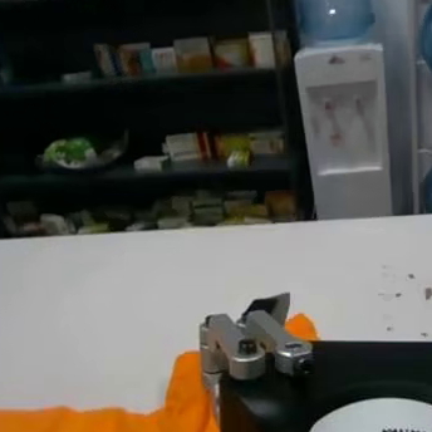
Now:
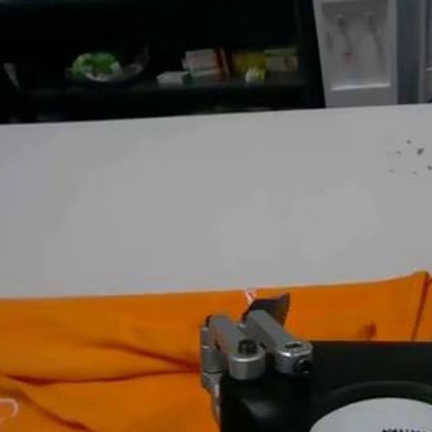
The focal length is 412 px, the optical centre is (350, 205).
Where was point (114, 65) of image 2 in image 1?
[89, 152]
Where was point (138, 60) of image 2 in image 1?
[116, 146]
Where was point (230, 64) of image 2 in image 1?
[212, 148]
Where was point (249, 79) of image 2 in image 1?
[231, 164]
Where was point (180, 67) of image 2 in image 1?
[160, 151]
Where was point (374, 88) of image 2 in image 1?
[365, 172]
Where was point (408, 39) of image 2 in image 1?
[399, 120]
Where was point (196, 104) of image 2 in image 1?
[176, 190]
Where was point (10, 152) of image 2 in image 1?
out of view
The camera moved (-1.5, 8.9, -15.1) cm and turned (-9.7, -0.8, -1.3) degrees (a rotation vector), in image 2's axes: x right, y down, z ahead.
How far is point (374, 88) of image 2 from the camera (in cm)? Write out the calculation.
Match in image 1: (365, 172)
Lens distortion: small
Without the rotation = (365, 172) rotated by (9.7, 0.8, 1.3) degrees = (373, 101)
Parallax in y = 101 - 88 = 13 px
Pixels from centre = 101 - 205 = -104 px
Depth = (focal length * move down - pixels from centre * move ahead) / parallax = (412 * 8.9 - (-104) * (-15.1)) / 13 = (3666.8 - 1570.4) / 13 = 2096.4 / 13 = 161.3 cm
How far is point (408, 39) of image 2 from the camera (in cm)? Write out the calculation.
Match in image 1: (399, 120)
Lens distortion: small
Without the rotation = (399, 120) rotated by (9.7, 0.8, 1.3) degrees = (410, 45)
Parallax in y = 45 - 39 = 6 px, too small to triangulate
Depth: about 185.2 cm
